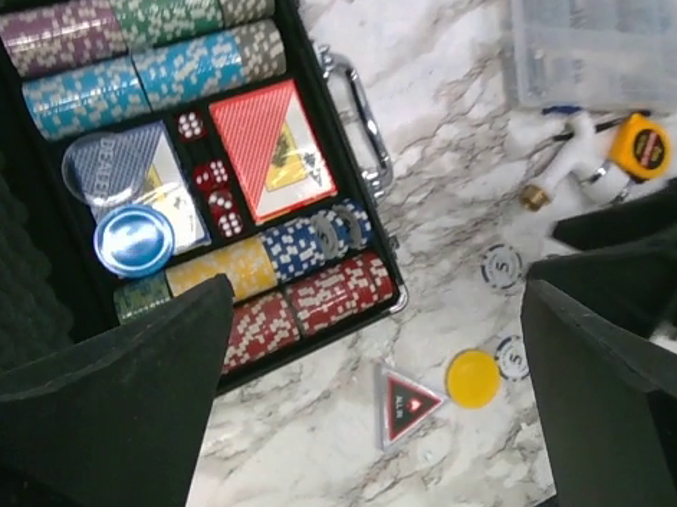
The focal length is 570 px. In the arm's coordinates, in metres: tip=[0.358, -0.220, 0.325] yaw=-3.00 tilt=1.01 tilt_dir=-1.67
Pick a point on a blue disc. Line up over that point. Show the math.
Blue disc: pixel (132, 240)
Where the gripper would land: (262, 283)
Offset right in the picture ~ -0.085 m
Offset up in the picture ~ 0.029 m
Picture right, in the arm's axes = (cos(yaw), sin(yaw)) = (cos(-3.00), sin(-3.00)) = (-0.990, -0.141)
Picture up, in the arm's axes = (-sin(yaw), cos(yaw)) = (0.141, -0.990)
Move = offset right * picture right + offset up * picture up = -0.085 * (-0.990, -0.141) + 0.029 * (0.141, -0.990) = (0.088, -0.017) m
Target = tip + move = (0.358, -0.220) + (0.088, -0.017) = (0.446, -0.237) m
Distance to move = sqrt(0.088**2 + (-0.017)**2) = 0.090 m
Lined up before the move (within 0.02 m)? 0.090 >= 0.02, so no
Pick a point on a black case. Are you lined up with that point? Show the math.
Black case: pixel (59, 219)
Where the gripper would land: (262, 283)
Offset right in the picture ~ -0.128 m
Offset up in the picture ~ 0.042 m
Picture right, in the arm's axes = (cos(yaw), sin(yaw)) = (cos(-3.00), sin(-3.00)) = (-0.990, -0.141)
Picture up, in the arm's axes = (-sin(yaw), cos(yaw)) = (0.141, -0.990)
Move = offset right * picture right + offset up * picture up = -0.128 * (-0.990, -0.141) + 0.042 * (0.141, -0.990) = (0.133, -0.024) m
Target = tip + move = (0.358, -0.220) + (0.133, -0.024) = (0.491, -0.244) m
Distance to move = sqrt(0.133**2 + (-0.024)**2) = 0.135 m
Lined up (within 0.02 m)? 0.135 >= 0.02, so no
